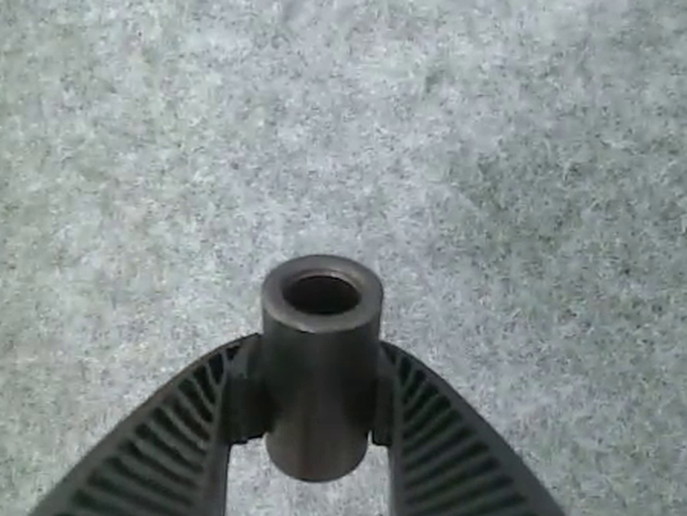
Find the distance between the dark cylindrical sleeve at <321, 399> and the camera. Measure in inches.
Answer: 5in.
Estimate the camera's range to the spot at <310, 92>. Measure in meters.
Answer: 0.23m.
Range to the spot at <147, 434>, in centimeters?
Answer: 10cm.
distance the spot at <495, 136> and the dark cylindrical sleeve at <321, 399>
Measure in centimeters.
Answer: 12cm.
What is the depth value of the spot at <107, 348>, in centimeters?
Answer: 23cm.
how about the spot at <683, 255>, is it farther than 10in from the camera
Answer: Nope.
